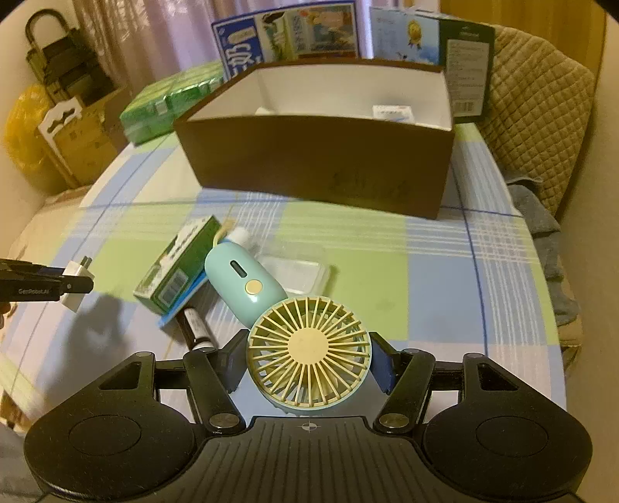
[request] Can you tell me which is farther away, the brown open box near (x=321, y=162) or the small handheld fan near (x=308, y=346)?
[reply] The brown open box, it's more distant.
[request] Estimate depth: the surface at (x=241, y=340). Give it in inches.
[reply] 4.9 inches from the camera.
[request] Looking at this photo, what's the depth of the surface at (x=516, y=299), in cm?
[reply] The camera is 23.7 centimetres from the surface at (x=516, y=299).
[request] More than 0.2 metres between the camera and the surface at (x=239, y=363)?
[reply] nope
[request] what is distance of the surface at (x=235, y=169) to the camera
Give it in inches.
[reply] It's 14.3 inches away.
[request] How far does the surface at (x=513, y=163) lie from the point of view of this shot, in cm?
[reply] It's 58.8 centimetres away.
